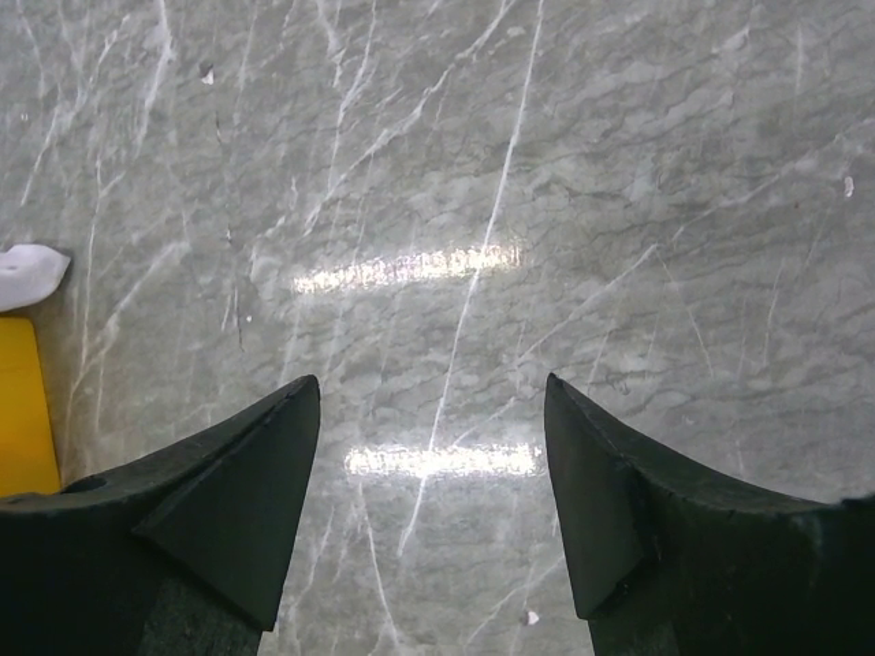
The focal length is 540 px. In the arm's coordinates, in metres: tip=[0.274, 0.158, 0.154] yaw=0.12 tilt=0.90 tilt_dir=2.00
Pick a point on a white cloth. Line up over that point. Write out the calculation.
White cloth: at (32, 267)
Going straight down, the gripper lands at: (538, 352)
Gap right in the picture: about -0.360 m
Gap up in the picture: about 0.052 m
Picture right, in the arm's axes = (cos(yaw), sin(yaw)) = (cos(0.12), sin(0.12)) = (0.993, 0.120)
Picture up, in the arm's axes = (-sin(yaw), cos(yaw)) = (-0.120, 0.993)
Move = gap right * picture right + gap up * picture up = -0.360 * (0.993, 0.120) + 0.052 * (-0.120, 0.993) = (-0.364, 0.008) m
Goal = tip + move = (0.274, 0.158) + (-0.364, 0.008) = (-0.090, 0.166) m
Length of the move = sqrt((-0.364)^2 + 0.008^2) = 0.364 m
Already lined up (within 0.02 m)? 0.364 >= 0.02, so no
